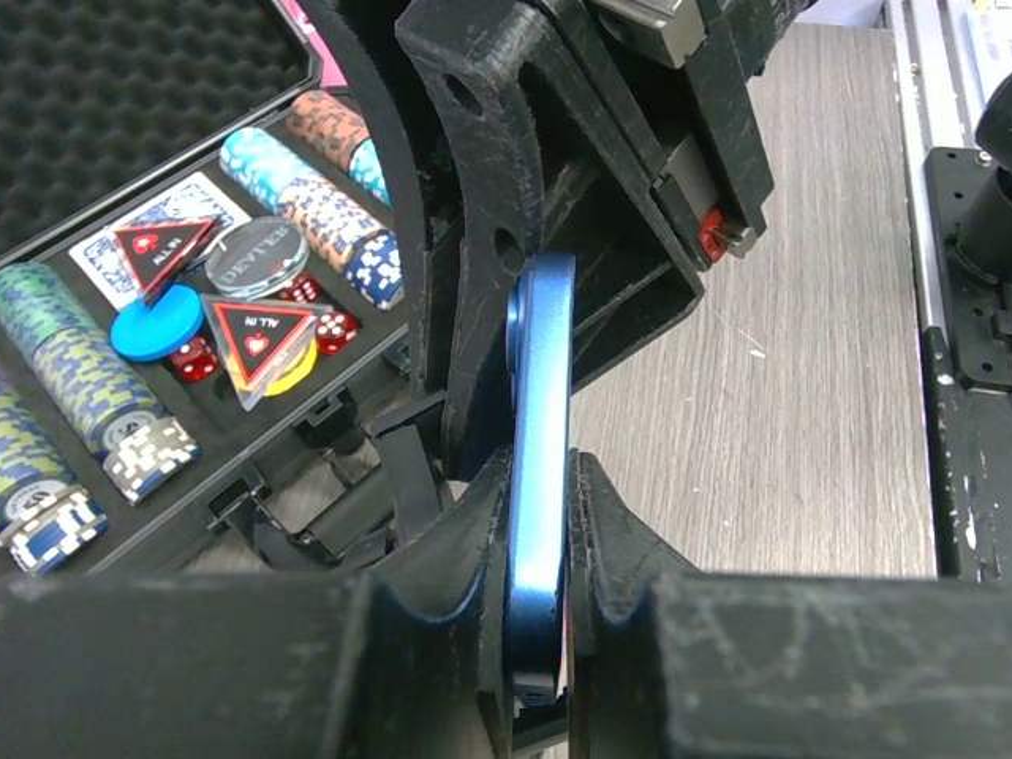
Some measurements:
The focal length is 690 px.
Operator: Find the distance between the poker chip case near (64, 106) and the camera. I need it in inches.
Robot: about 17.1 inches
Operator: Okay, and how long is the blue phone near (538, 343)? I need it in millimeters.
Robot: about 71 millimeters
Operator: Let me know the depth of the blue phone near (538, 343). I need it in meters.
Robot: about 0.107 meters
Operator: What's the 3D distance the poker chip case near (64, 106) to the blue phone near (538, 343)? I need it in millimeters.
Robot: about 483 millimeters
